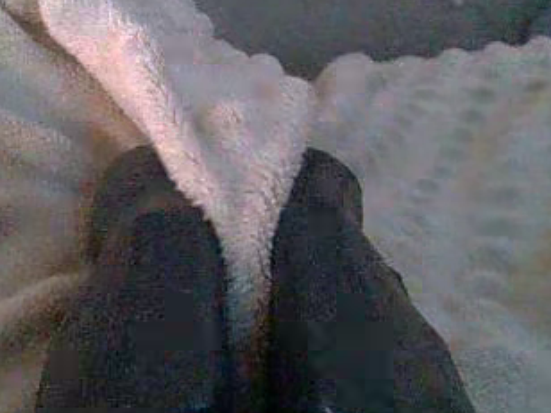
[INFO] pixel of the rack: Not in view
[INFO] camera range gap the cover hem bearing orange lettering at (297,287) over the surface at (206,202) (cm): Can't see any cover hem bearing orange lettering
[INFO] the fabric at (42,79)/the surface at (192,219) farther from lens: fabric at (42,79)
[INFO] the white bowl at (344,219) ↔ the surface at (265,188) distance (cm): Can't see any white bowl
